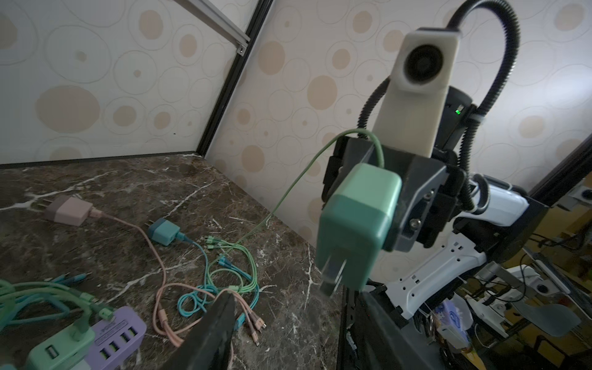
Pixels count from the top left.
- If a robot asked for the leftmost of the purple power strip and the green charger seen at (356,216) picked the purple power strip, did it make a mistake?
= no
- Using a depth slice that isolates whichever of the purple power strip and the green charger is nearer, would the slice exclude the green charger?
= no
- If an ultrasonic sensor beside the lens pinged both, which echo would return first: the green charger or the purple power strip?
= the green charger
- If the purple power strip were moved halfway toward the green charger, would it then be right of the green charger in the camera's view?
= no
- If you scatter-plot the objects' pixel coordinates on matplotlib's default y-up axes without inverting them, which of the green charger or the purple power strip is plotted lower?
= the green charger
- Taking the top-left corner as the origin, which would have the maximum y pixel coordinate, the green charger or the purple power strip?
= the purple power strip
